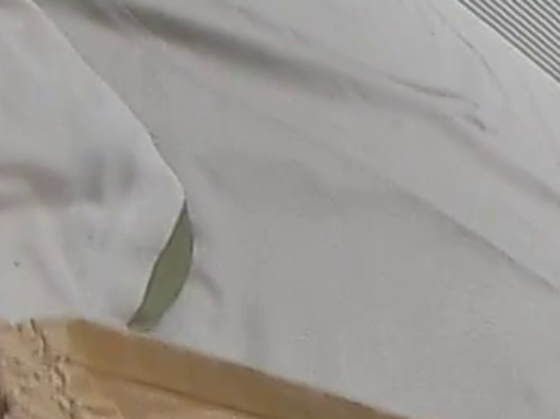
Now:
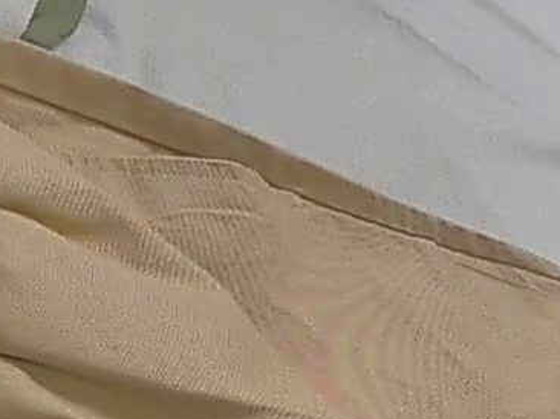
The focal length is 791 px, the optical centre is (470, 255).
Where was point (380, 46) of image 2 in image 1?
[460, 267]
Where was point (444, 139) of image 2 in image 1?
[524, 361]
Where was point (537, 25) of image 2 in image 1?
out of view
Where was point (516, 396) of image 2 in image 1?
out of view
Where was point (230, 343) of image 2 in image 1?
out of view
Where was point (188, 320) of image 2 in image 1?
out of view
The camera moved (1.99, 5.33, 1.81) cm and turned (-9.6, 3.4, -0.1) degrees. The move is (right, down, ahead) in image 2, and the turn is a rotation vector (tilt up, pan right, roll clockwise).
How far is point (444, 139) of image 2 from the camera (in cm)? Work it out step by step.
Same point in image 1: (524, 361)
Lens distortion: small
Corrected for the turn = (524, 361) rotated by (9.6, -3.4, 0.1) degrees = (477, 228)
Shift in y = 228 - 139 = 89 px
Pixels from centre = 228 - 255 = -27 px
Depth = (focal length * move down - pixels from centre * move ahead) / shift = (791 * 5.33 - (-27) * 1.81) / 89 = (4216.03 - (-48.87)) / 89 = 4264.9 / 89 = 47.9 cm
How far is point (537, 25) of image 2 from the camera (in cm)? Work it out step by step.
Same point in image 1: out of view, so can't triangulate
Depth by eye: about 82.5 cm
